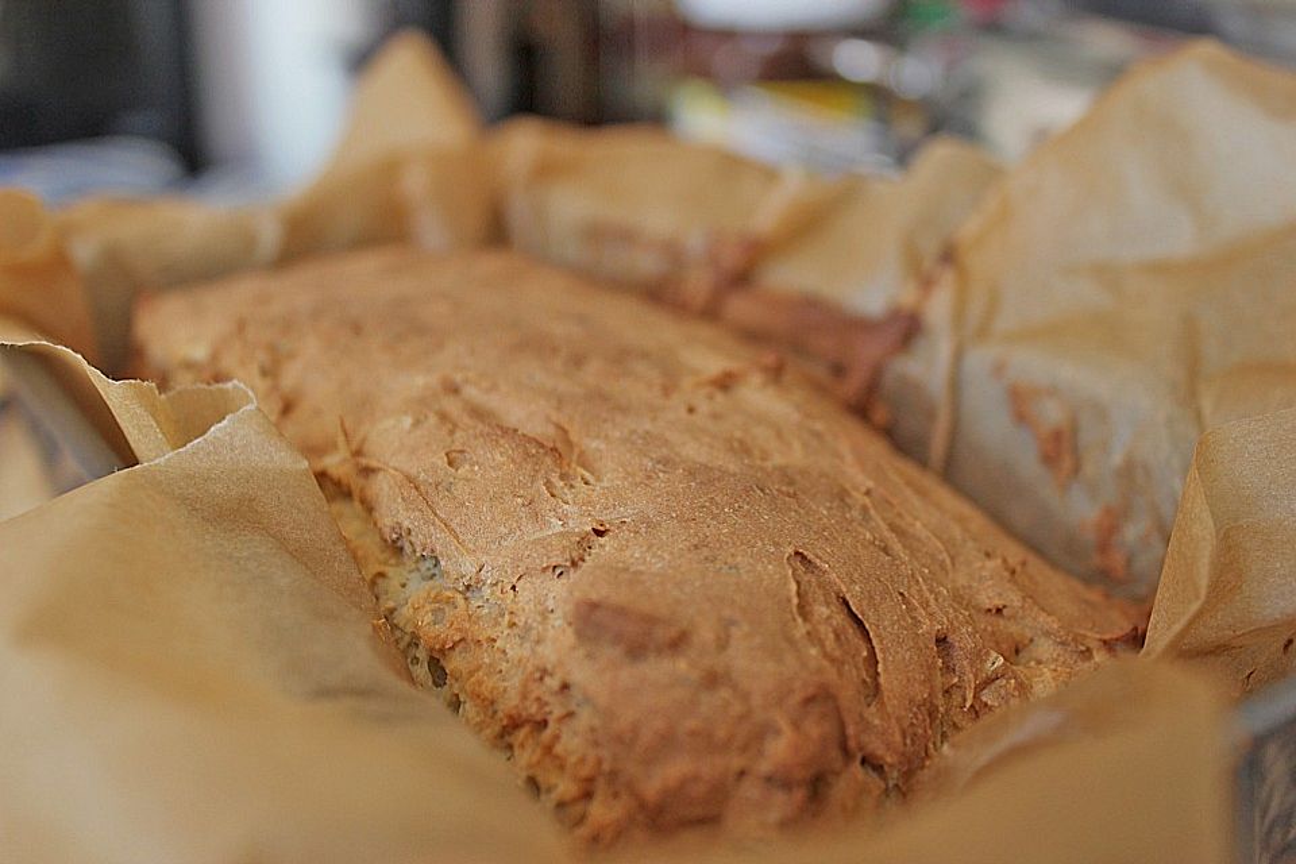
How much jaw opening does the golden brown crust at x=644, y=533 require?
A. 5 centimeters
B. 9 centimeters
B.
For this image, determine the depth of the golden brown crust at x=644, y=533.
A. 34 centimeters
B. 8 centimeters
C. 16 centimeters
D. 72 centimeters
A.
